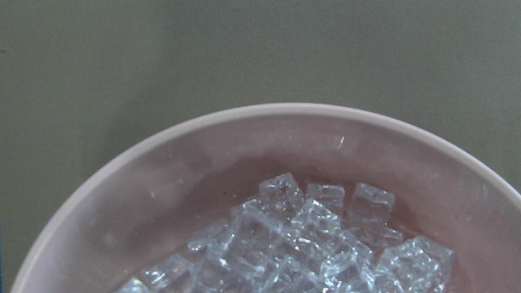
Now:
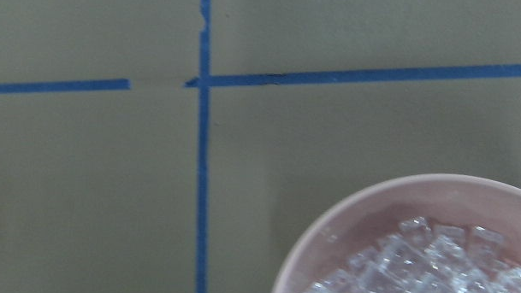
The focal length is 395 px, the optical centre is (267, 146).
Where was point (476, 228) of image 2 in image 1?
[360, 187]
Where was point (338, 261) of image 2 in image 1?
[175, 242]
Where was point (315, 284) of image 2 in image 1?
[132, 280]
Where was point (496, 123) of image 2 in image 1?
[396, 40]
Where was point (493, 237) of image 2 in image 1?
[382, 198]
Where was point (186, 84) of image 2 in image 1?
out of view
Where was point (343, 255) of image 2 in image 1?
[182, 233]
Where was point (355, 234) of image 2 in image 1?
[195, 203]
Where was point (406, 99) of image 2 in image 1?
[275, 8]
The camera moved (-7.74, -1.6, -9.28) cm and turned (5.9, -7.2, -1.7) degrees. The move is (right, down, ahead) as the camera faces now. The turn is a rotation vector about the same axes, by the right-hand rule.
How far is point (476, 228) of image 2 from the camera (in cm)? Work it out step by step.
In image 1: (360, 187)
Lens distortion: small
Corrected for the turn = (360, 187) rotated by (-5.9, 7.2, 1.7) degrees = (414, 235)
Disparity in x = 414 - 476 = -62 px
Pixels from centre = 414 - 267 = 147 px
Depth = (focal length * move right - pixels from centre * move ahead) / disparity = (395 * (-7.74) - 147 * (-9.28)) / (-62) = (-3057.3 - (-1364.16)) / (-62) = -1693.14 / (-62) = 27.3 cm
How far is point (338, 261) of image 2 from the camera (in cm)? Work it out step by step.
In image 1: (175, 242)
Lens distortion: small
Corrected for the turn = (175, 242) rotated by (-5.9, 7.2, 1.7) degrees = (221, 282)
Disparity in x = 221 - 338 = -117 px
Pixels from centre = 221 - 267 = -46 px
Depth = (focal length * move right - pixels from centre * move ahead) / disparity = (395 * (-7.74) - (-46) * (-9.28)) / (-117) = (-3057.3 - 426.88) / (-117) = -3484.18 / (-117) = 29.8 cm
